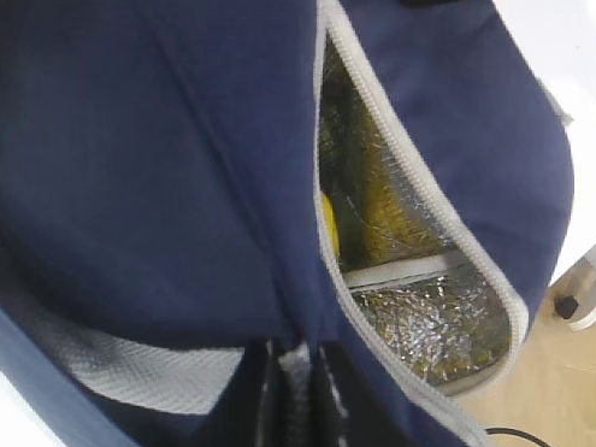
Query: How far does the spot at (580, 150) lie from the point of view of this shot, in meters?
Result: The spot at (580, 150) sits about 0.432 meters away.
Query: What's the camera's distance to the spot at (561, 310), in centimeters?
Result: I'd estimate 155.7 centimeters.
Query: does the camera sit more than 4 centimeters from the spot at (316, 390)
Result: yes
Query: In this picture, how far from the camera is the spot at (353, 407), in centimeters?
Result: It's 9.0 centimeters away.
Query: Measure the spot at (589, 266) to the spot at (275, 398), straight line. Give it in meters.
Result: Estimated: 1.700 meters.
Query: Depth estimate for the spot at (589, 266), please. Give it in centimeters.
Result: I'd say 160.7 centimeters.
